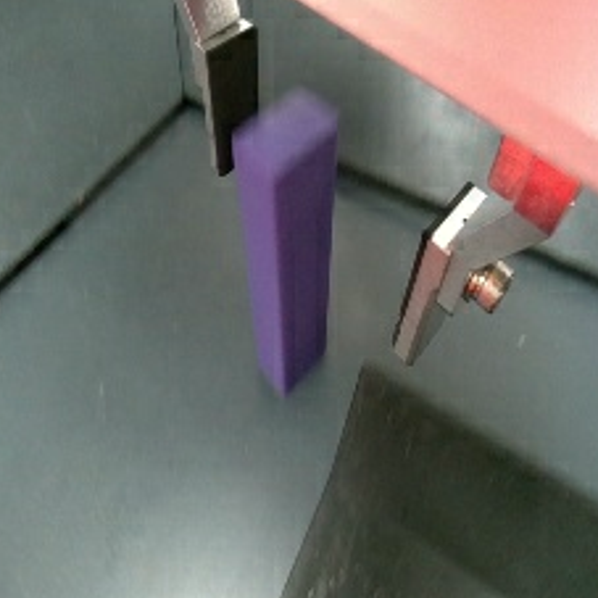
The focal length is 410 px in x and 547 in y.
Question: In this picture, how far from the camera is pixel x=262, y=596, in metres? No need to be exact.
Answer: roughly 0.16 m

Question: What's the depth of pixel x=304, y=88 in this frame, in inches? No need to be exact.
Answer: roughly 11 in

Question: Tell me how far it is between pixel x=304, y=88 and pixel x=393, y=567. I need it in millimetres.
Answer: roughly 232 mm

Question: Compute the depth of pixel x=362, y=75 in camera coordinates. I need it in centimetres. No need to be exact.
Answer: roughly 27 cm

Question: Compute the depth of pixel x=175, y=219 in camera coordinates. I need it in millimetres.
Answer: roughly 265 mm

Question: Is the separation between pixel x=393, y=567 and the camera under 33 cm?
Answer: yes

